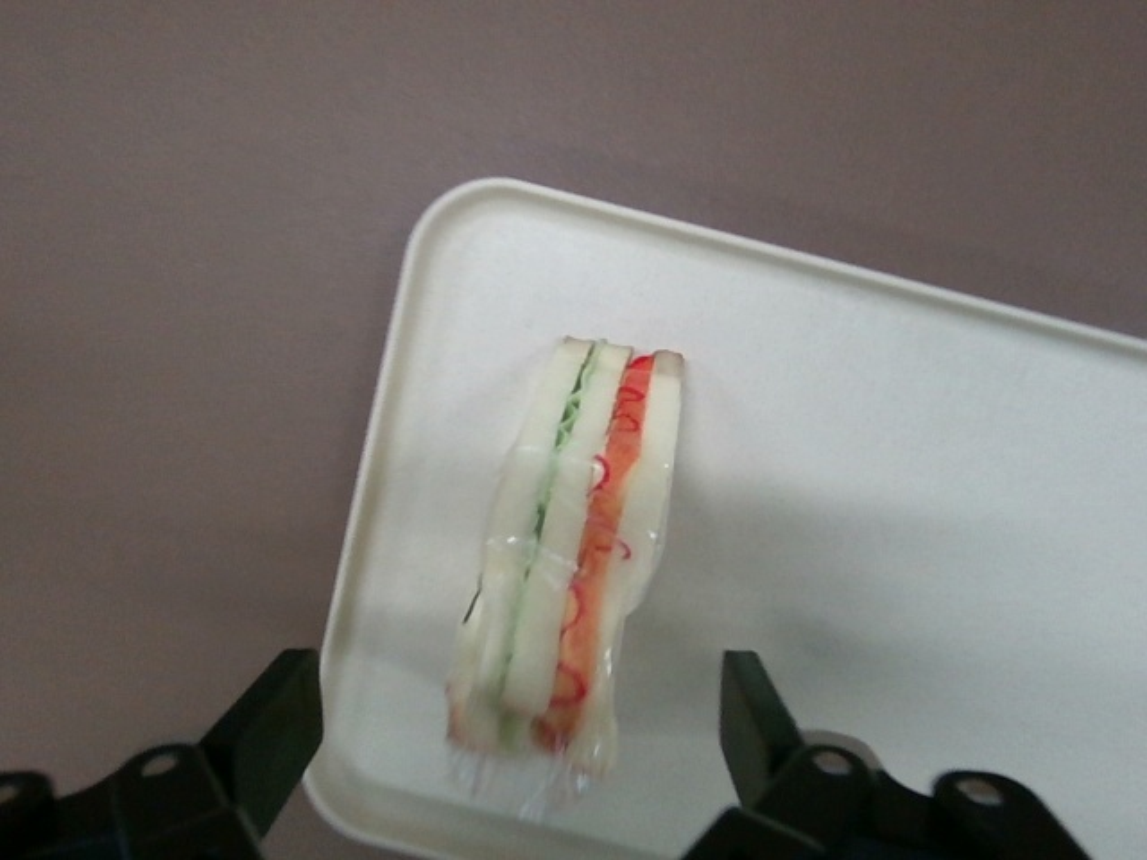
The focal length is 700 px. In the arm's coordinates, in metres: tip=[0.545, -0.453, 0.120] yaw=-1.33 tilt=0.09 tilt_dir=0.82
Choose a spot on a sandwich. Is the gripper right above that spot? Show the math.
Sandwich: at (569, 558)
Where the gripper would land: (535, 631)
Offset right in the picture ≈ 0.008 m
Offset up in the picture ≈ 0.017 m
Picture right, in the arm's axes = (cos(yaw), sin(yaw)) = (cos(-1.33), sin(-1.33)) = (0.238, -0.971)
Picture up, in the arm's axes = (-sin(yaw), cos(yaw)) = (0.971, 0.238)
Move = offset right × picture right + offset up × picture up = 0.008 × (0.238, -0.971) + 0.017 × (0.971, 0.238) = (0.018, -0.004) m
New position = tip + move = (0.545, -0.453) + (0.018, -0.004) = (0.563, -0.457) m
Length of the move = √(0.018² + (-0.004)²) = 0.018 m
Lined up (within 0.02 m)? 0.018 < 0.02, so yes
